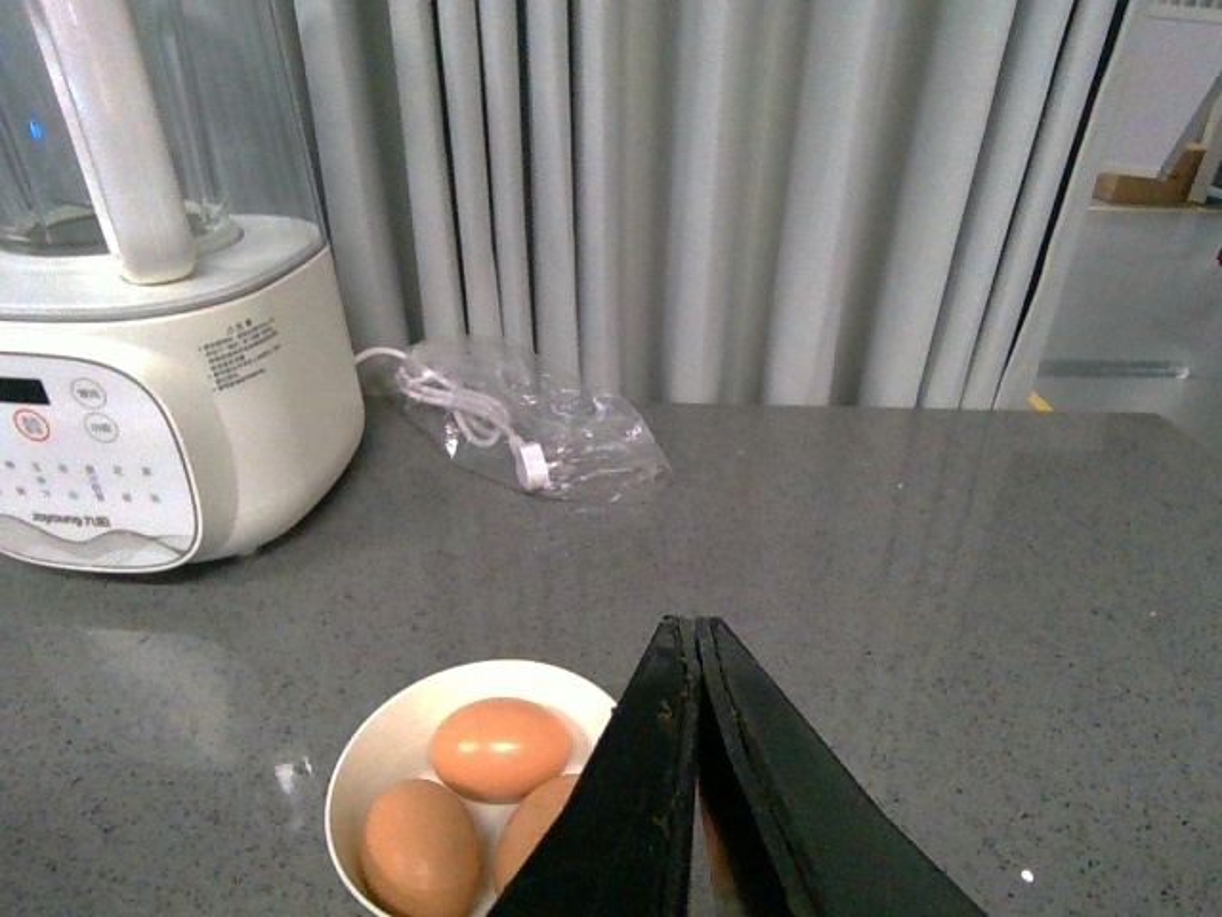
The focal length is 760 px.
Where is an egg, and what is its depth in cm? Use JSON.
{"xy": [422, 868], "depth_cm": 26.0}
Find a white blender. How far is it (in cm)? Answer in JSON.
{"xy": [184, 411], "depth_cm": 38.3}
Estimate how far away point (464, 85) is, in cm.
52.8
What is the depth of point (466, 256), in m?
0.60
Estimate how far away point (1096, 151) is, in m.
0.55
